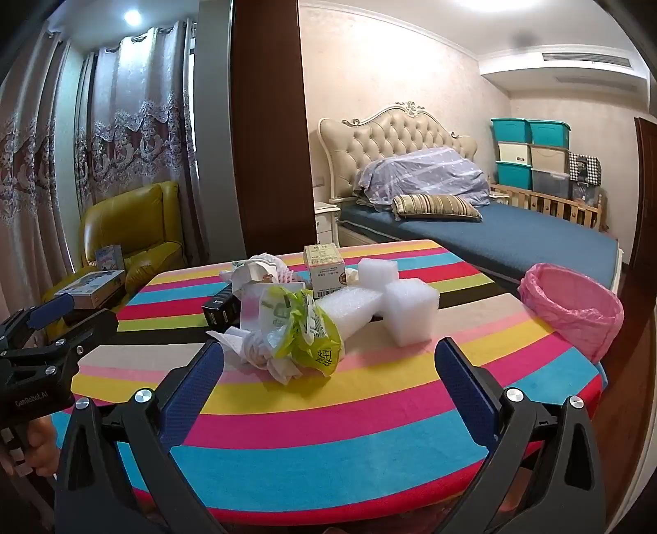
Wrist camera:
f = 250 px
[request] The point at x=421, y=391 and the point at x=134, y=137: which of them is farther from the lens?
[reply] the point at x=134, y=137
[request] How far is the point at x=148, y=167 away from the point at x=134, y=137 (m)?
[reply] 0.31 m
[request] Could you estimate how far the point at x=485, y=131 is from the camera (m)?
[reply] 2.70 m
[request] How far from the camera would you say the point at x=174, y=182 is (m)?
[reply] 1.49 m
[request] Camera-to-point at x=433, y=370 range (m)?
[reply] 0.26 m
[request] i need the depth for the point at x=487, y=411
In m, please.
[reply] 0.06 m
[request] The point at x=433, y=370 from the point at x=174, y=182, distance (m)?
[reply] 1.91 m
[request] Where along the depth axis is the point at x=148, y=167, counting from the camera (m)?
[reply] 1.43 m
